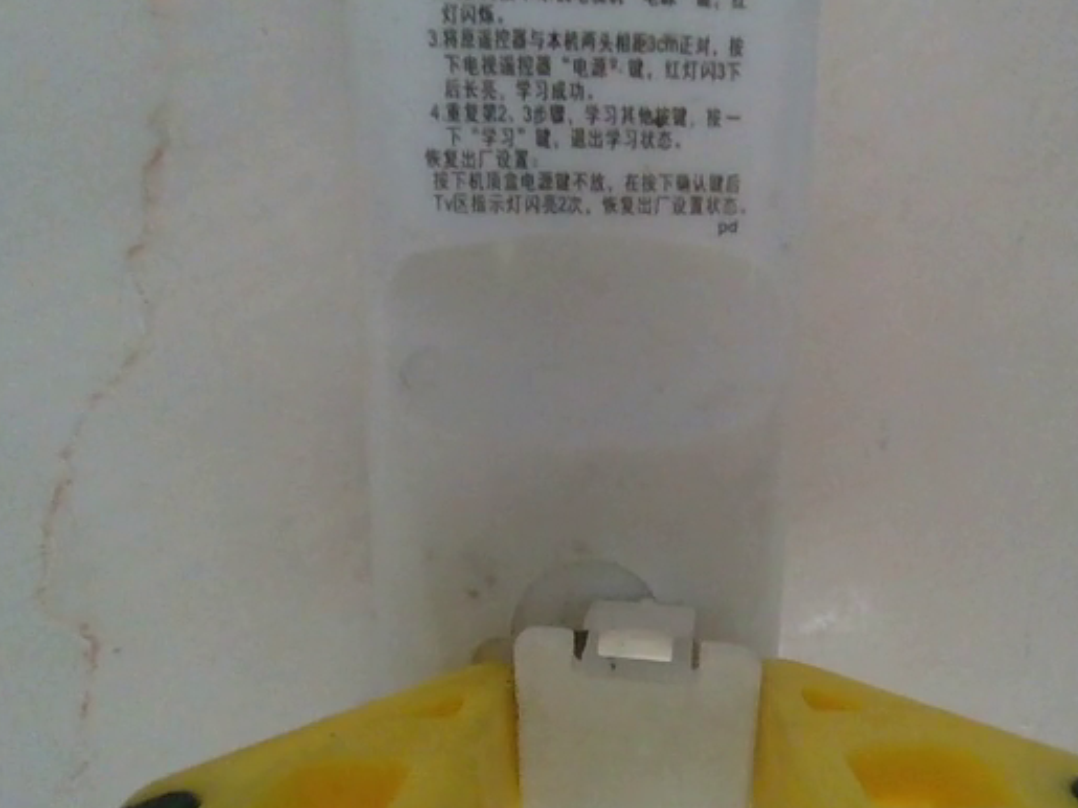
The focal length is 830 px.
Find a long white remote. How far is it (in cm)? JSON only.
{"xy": [580, 312], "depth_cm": 8.5}
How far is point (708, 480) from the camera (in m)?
0.09
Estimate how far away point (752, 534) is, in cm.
9.5
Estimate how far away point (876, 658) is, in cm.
11.8
